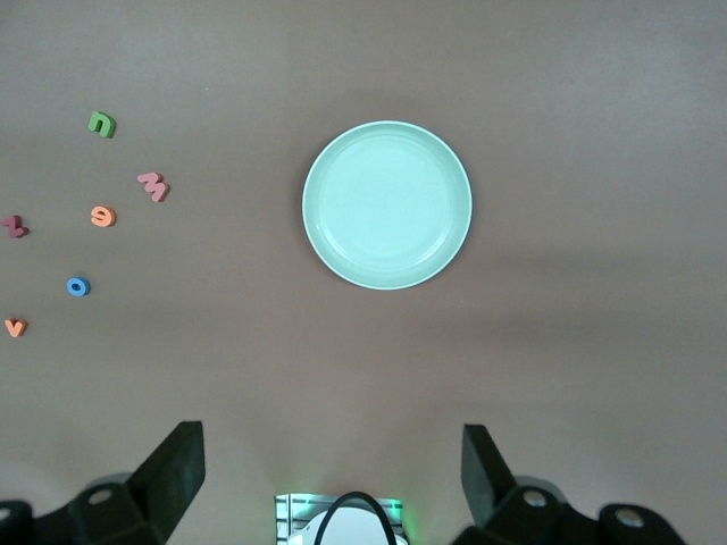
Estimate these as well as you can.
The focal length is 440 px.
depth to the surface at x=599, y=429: 62 cm
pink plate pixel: no pink plate in view
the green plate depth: 53 cm
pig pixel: pig not visible
